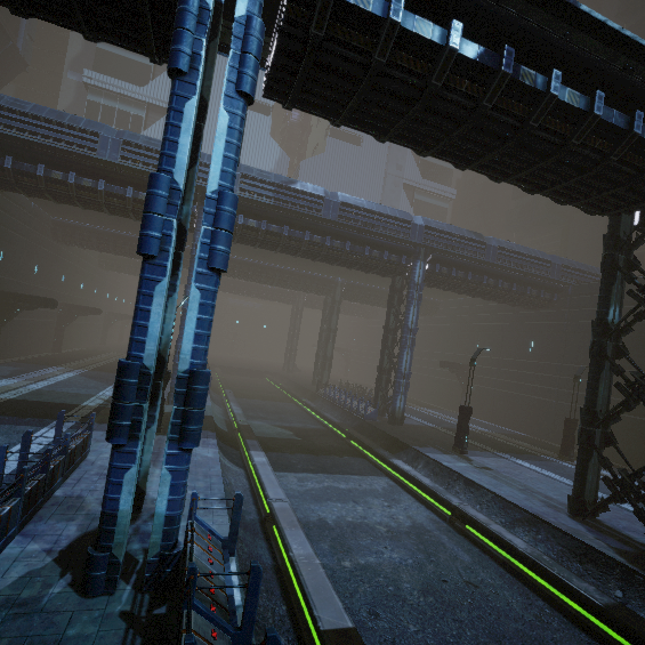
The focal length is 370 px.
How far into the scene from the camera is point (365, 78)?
7977 millimetres

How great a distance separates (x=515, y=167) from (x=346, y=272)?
25.4 m

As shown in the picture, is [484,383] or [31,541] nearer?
[31,541]

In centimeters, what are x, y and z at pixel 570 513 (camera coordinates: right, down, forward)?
(838, 649, 1237)

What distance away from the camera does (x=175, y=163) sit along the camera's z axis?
5923 mm

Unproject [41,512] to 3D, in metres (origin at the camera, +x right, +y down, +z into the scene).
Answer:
(-6.01, 4.05, 7.46)

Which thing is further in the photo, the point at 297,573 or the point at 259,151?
the point at 259,151

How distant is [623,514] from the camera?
44.1ft

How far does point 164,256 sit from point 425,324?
4218 cm

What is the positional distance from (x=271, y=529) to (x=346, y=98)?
11.2 m

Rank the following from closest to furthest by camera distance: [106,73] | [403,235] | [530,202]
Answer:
[403,235] → [106,73] → [530,202]

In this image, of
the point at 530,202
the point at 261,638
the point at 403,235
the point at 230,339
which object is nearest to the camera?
the point at 261,638

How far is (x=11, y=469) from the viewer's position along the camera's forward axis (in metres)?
9.15

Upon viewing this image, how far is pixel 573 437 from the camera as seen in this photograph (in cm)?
2132

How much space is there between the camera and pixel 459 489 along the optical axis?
48.8 ft

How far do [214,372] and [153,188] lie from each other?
44.2 meters

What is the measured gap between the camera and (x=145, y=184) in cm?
1933

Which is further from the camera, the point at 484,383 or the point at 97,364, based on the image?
the point at 484,383

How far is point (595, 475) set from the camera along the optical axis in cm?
1243

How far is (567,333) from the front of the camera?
27975 mm

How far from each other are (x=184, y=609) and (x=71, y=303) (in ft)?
140

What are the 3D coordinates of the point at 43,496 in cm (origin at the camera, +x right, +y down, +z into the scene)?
(-611, 381, 767)

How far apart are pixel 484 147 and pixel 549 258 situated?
873 inches
